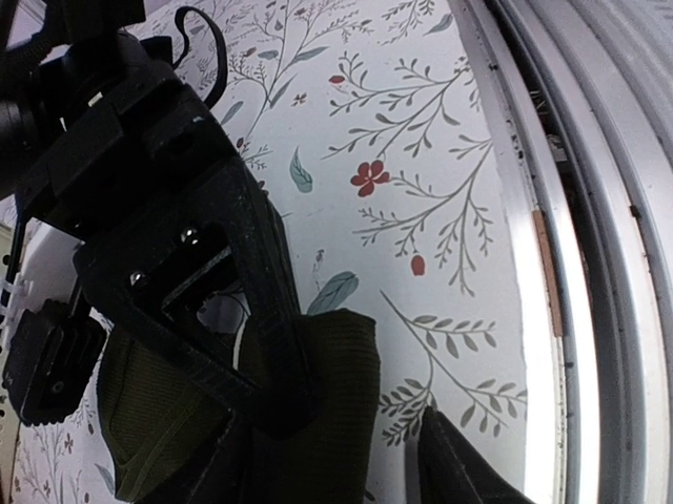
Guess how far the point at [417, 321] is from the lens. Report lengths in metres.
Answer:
0.127 metres
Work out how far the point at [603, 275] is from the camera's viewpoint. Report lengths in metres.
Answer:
0.119 metres
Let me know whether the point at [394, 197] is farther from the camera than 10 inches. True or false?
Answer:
false
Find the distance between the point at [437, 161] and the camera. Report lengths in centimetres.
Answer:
15.0 centimetres
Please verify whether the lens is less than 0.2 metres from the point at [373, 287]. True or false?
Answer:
true
